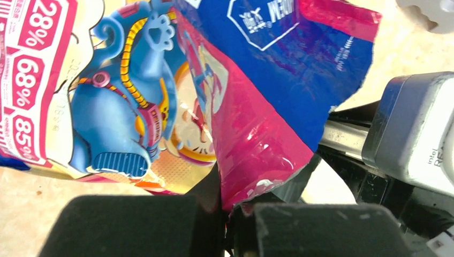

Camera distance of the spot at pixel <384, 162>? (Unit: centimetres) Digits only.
9.3

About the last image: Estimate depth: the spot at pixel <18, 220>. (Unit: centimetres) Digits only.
33.4

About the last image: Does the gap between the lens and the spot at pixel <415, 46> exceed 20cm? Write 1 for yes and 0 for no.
1

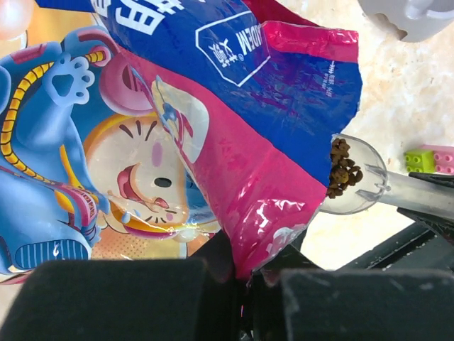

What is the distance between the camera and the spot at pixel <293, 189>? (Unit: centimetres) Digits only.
8.4

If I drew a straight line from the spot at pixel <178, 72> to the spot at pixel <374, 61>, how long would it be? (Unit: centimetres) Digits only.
37.3

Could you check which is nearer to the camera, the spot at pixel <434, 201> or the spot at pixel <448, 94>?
spot at pixel <434, 201>

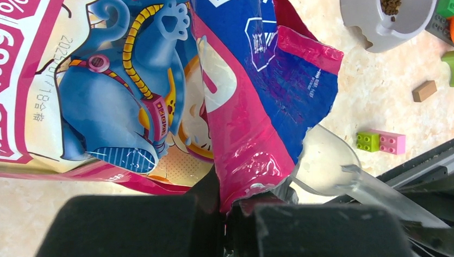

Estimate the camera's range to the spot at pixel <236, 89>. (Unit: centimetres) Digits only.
9.1

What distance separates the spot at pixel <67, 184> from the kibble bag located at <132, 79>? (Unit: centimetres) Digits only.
24.5

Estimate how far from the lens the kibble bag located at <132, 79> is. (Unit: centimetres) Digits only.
12.4

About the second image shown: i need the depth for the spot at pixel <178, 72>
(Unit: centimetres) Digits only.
10.4

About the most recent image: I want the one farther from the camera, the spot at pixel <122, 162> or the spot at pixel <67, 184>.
spot at pixel <67, 184>

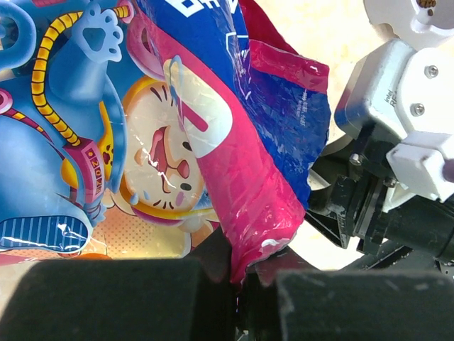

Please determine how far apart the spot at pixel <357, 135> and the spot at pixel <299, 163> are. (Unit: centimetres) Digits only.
4.7

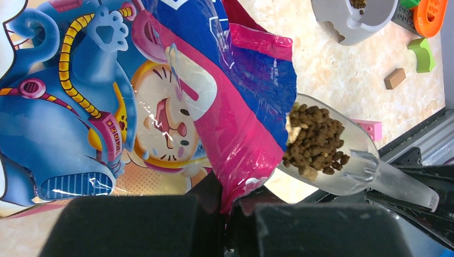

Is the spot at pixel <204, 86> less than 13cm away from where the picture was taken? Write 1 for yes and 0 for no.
1

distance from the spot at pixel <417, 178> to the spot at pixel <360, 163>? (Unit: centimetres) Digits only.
6.5

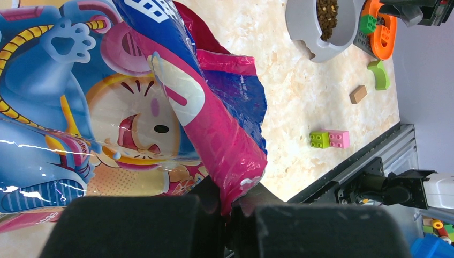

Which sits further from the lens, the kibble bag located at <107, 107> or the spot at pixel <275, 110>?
spot at pixel <275, 110>

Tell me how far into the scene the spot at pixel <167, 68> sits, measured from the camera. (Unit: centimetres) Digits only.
8.7

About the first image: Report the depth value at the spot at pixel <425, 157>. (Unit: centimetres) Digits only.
8.0

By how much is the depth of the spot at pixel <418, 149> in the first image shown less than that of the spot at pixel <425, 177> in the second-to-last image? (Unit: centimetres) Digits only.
12.0

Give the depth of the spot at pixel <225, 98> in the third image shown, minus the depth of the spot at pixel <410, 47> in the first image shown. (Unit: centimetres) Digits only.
-25.4

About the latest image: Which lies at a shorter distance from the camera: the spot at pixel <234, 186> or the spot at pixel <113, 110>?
spot at pixel <234, 186>

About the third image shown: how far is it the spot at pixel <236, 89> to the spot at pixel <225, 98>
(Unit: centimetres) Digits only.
0.6

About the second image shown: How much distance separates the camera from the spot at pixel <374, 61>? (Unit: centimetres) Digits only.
39.1

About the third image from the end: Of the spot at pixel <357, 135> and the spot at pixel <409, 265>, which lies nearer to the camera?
spot at pixel <357, 135>

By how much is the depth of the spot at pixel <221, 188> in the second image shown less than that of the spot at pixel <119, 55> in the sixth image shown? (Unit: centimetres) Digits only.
7.0

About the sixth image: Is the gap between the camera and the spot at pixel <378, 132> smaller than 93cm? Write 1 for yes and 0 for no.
1

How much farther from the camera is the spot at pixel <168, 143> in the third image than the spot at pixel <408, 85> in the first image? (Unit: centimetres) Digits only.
4.3

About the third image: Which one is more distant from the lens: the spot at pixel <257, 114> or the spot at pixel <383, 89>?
spot at pixel <383, 89>

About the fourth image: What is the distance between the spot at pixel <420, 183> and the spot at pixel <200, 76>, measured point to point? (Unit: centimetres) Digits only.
8.7

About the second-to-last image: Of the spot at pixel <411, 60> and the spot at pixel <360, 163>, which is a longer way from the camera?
spot at pixel <411, 60>

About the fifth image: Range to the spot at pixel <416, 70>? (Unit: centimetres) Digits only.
53.6

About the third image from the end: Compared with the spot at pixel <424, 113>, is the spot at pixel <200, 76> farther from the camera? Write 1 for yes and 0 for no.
0

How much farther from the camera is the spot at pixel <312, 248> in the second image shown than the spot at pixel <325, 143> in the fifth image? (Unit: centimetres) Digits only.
23.5

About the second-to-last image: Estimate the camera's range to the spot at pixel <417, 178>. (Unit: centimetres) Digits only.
20.6

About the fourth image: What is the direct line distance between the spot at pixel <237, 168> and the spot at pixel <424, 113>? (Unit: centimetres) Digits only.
8.7

